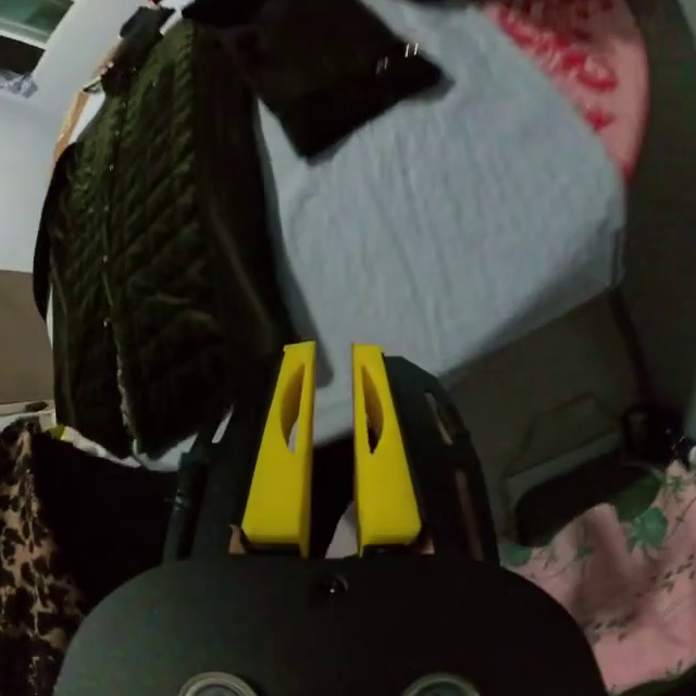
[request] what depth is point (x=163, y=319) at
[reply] About 264 mm
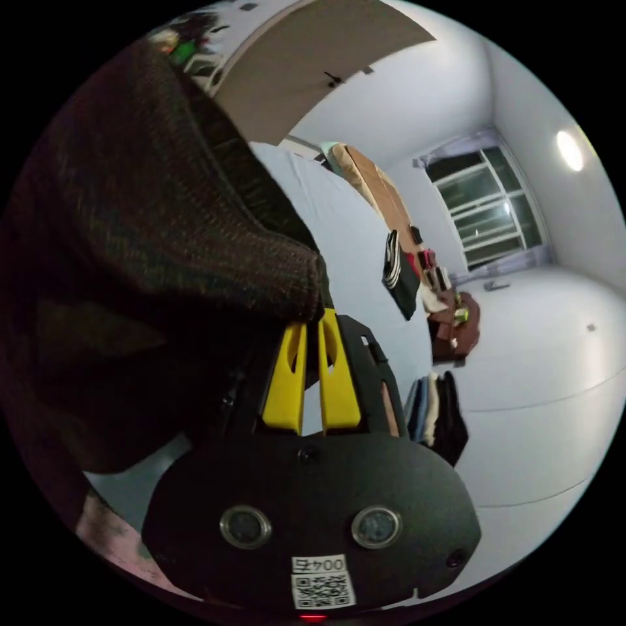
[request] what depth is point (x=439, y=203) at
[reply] About 2258 mm
